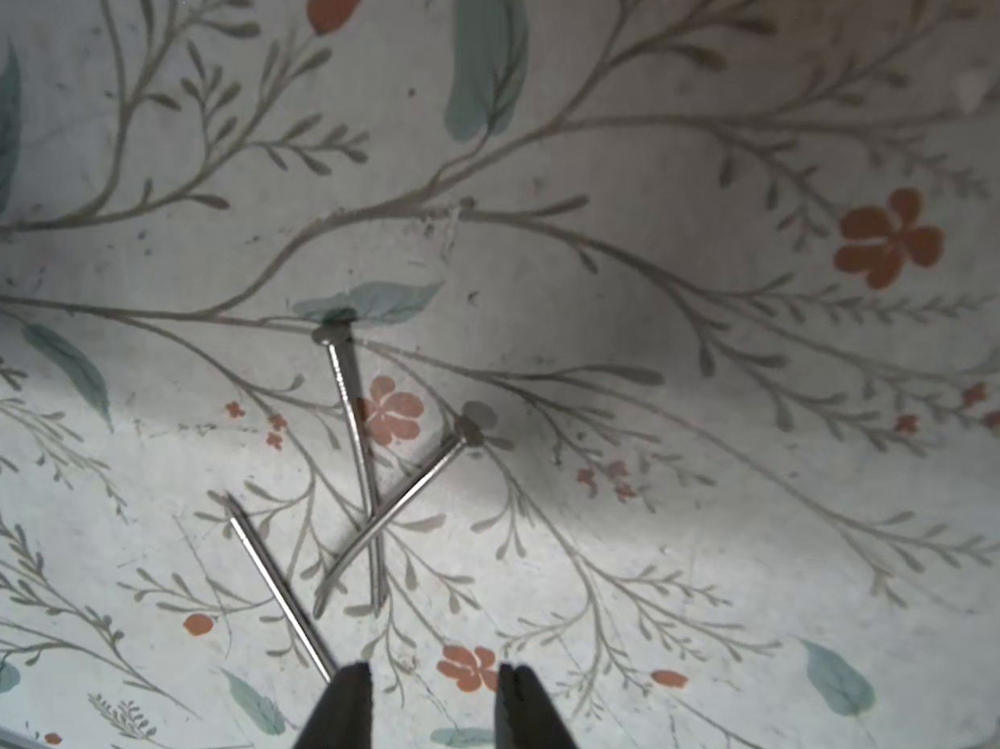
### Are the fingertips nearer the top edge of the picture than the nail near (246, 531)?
No.

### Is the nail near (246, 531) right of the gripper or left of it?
Left.

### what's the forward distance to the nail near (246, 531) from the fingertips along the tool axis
About 39mm.

